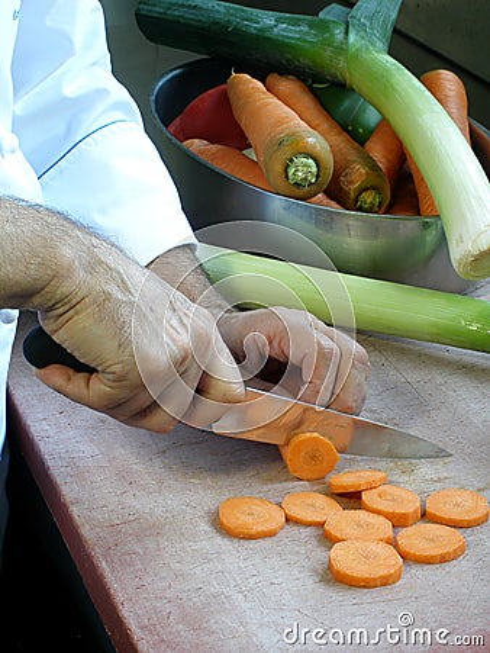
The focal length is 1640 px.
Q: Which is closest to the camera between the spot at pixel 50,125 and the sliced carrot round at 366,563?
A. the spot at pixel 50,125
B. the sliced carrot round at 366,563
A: B. the sliced carrot round at 366,563
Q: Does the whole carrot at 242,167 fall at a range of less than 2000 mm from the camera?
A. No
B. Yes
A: B. Yes
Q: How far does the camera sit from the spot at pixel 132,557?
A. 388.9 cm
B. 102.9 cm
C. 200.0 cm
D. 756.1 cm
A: B. 102.9 cm
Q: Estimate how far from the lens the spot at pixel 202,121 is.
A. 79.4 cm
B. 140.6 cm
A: B. 140.6 cm
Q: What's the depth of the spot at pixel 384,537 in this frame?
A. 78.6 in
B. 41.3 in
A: B. 41.3 in
